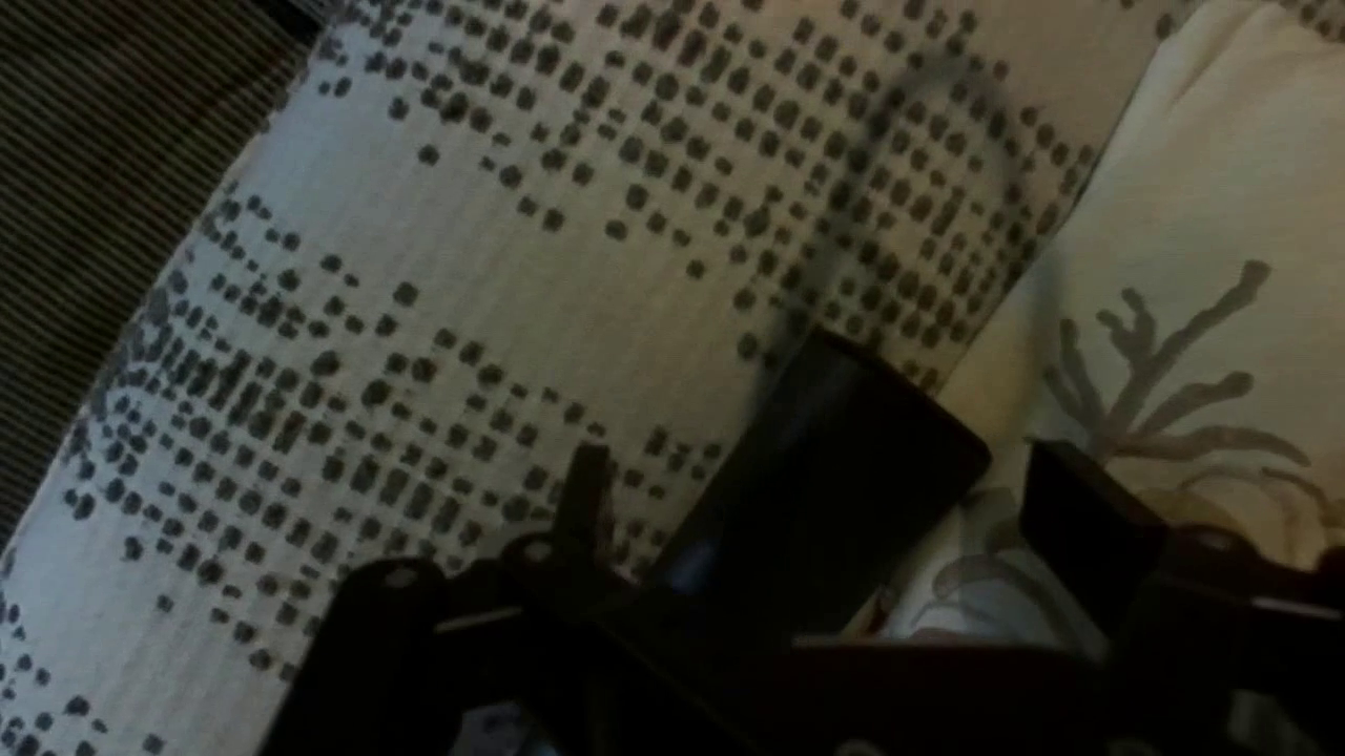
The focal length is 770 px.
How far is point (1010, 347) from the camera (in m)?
0.193
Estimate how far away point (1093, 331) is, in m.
0.185
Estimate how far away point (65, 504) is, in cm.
18.8
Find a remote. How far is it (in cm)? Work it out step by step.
Position in the image: (829, 473)
Edges: (730, 455), (888, 567)
Apparent size = sqrt((888 - 730)**2 + (567 - 455)**2) = 194 px
True size ~ 4.4 cm
Distance = focal length * true size / apparent size = 770 * 4.4 / 194 = 17.5 cm
